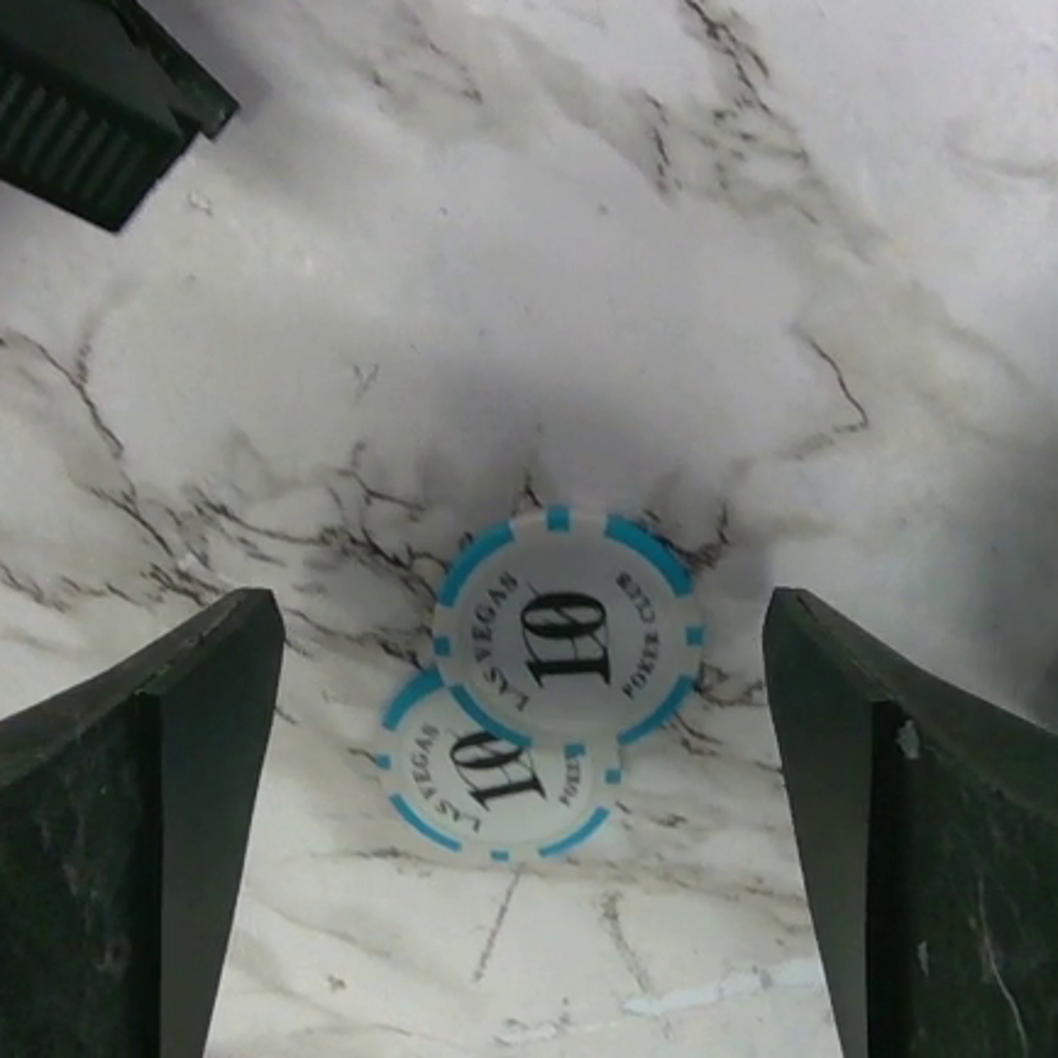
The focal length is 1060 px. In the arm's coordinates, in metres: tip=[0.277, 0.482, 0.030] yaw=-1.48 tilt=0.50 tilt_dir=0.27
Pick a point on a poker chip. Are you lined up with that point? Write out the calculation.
Poker chip: pixel (568, 612)
Spot straight below the gripper: (535, 577)
Offset right in the image: about 0.004 m
Offset up in the image: about -0.006 m
Image right, in the arm's axes = (cos(yaw), sin(yaw)) = (cos(-1.48), sin(-1.48)) = (0.091, -0.996)
Image up, in the arm's axes = (-sin(yaw), cos(yaw)) = (0.996, 0.091)
Move = offset right * image right + offset up * image up = 0.004 * (0.091, -0.996) + (-0.006) * (0.996, 0.091) = (-0.006, -0.005) m
Goal = tip + move = (0.277, 0.482) + (-0.006, -0.005) = (0.271, 0.477) m
Distance to move = sqrt((-0.006)^2 + (-0.005)^2) = 0.008 m
Lined up (within 0.02 m)? 0.008 < 0.02, so yes
